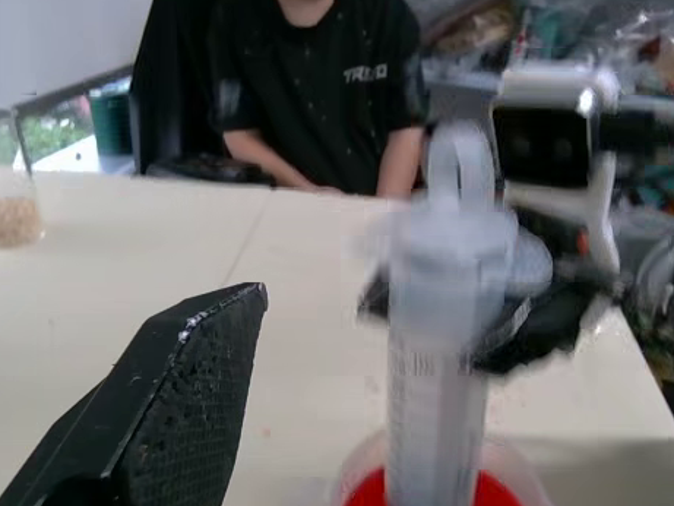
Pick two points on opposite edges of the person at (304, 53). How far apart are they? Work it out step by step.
Physical size ≈ 38.9 cm
Edges: (208, 53), (415, 53)
Size in the image = 415 - 208 = 207 px
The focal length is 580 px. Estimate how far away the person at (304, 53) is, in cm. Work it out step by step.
Distance = focal length * physical size / size in the image = 580 * 38.9 / 207 = 109.0 cm
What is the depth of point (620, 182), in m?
0.238
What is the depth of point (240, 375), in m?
0.088
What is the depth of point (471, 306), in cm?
16.2
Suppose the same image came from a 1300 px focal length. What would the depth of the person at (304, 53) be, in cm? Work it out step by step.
Distance = focal length * physical size / size in the image = 1300 * 38.9 / 207 = 244.3 cm
